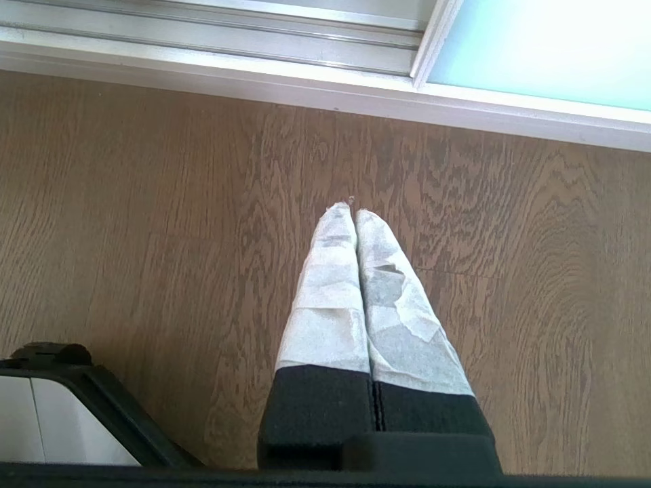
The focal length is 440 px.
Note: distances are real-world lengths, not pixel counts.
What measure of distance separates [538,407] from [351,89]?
51.2cm

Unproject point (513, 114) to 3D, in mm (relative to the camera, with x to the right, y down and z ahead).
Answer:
(258, -177, 603)

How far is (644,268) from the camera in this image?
0.641 m

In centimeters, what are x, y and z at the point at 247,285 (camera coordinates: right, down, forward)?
(-10.9, 5.9, 61.5)

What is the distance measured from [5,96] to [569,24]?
75.9 cm

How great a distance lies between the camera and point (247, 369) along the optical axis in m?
0.599

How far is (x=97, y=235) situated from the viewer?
61.9 cm

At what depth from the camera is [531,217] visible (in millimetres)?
643

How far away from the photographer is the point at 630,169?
65.9cm

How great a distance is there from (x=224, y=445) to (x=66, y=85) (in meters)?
0.580

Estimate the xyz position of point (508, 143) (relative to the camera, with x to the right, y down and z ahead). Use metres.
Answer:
(0.272, -0.150, 0.656)

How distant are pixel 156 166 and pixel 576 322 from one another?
0.648 m

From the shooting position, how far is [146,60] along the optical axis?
0.599 m

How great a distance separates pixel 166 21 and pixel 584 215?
2.171ft

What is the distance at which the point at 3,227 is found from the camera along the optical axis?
618 millimetres

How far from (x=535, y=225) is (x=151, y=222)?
55.8cm

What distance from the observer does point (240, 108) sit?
2.136ft

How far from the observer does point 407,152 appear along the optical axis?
0.649 meters
